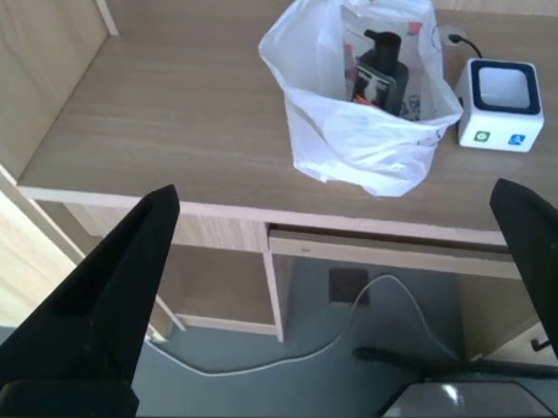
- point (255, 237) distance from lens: 0.579 metres
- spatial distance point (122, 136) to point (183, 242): 0.173 metres
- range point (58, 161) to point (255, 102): 0.276 metres
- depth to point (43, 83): 0.555 metres
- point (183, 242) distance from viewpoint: 0.615 metres
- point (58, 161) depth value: 0.539 metres
